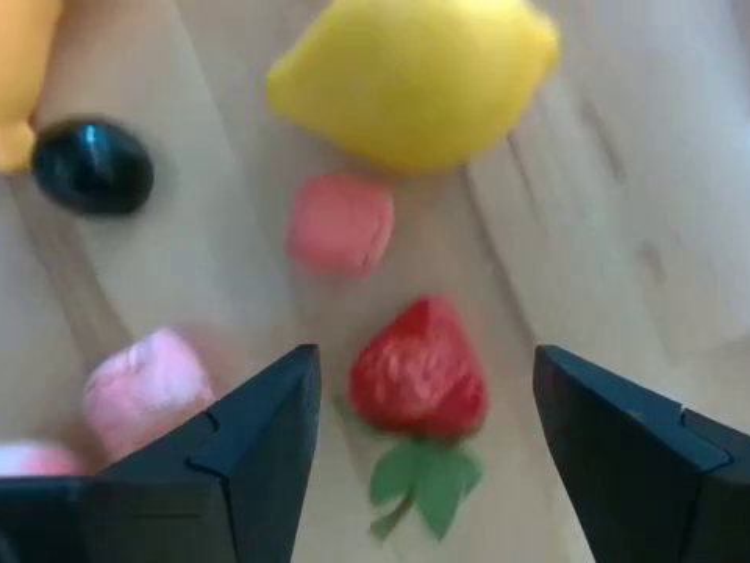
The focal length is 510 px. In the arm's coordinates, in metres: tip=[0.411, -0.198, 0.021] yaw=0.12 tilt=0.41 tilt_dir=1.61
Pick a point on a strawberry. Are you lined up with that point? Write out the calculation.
Strawberry: pixel (417, 383)
Where the gripper would land: (442, 365)
Gap right in the picture ~ -0.005 m
Gap up in the picture ~ -0.003 m
Picture right, in the arm's axes = (cos(yaw), sin(yaw)) = (cos(0.12), sin(0.12)) = (0.993, 0.120)
Picture up, in the arm's axes = (-sin(yaw), cos(yaw)) = (-0.120, 0.993)
Move = gap right * picture right + gap up * picture up = -0.005 * (0.993, 0.120) + (-0.003) * (-0.120, 0.993) = (-0.005, -0.004) m
New position = tip + move = (0.411, -0.198) + (-0.005, -0.004) = (0.406, -0.202) m
Distance to move = sqrt((-0.005)**2 + (-0.004)**2) = 0.006 m
Lined up (within 0.02 m)? 0.006 < 0.02, so yes
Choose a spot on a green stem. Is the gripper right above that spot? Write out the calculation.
Green stem: pixel (386, 523)
Where the gripper would land: (442, 365)
Gap right in the picture ~ -0.011 m
Gap up in the picture ~ -0.044 m
Picture right, in the arm's axes = (cos(yaw), sin(yaw)) = (cos(0.12), sin(0.12)) = (0.993, 0.120)
Picture up, in the arm's axes = (-sin(yaw), cos(yaw)) = (-0.120, 0.993)
Move = gap right * picture right + gap up * picture up = -0.011 * (0.993, 0.120) + (-0.044) * (-0.120, 0.993) = (-0.006, -0.045) m
New position = tip + move = (0.411, -0.198) + (-0.006, -0.045) = (0.405, -0.243) m
Distance to move = sqrt((-0.006)**2 + (-0.045)**2) = 0.045 m
Lined up (within 0.02 m)? 0.045 >= 0.02, so no
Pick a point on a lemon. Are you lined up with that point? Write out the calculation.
Lemon: pixel (407, 77)
Where the gripper would land: (442, 365)
Gap right in the picture ~ -0.008 m
Gap up in the picture ~ 0.057 m
Picture right, in the arm's axes = (cos(yaw), sin(yaw)) = (cos(0.12), sin(0.12)) = (0.993, 0.120)
Picture up, in the arm's axes = (-sin(yaw), cos(yaw)) = (-0.120, 0.993)
Move = gap right * picture right + gap up * picture up = -0.008 * (0.993, 0.120) + 0.057 * (-0.120, 0.993) = (-0.015, 0.056) m
New position = tip + move = (0.411, -0.198) + (-0.015, 0.056) = (0.396, -0.142) m
Distance to move = sqrt((-0.015)**2 + 0.056**2) = 0.058 m
Lined up (within 0.02 m)? 0.058 >= 0.02, so no
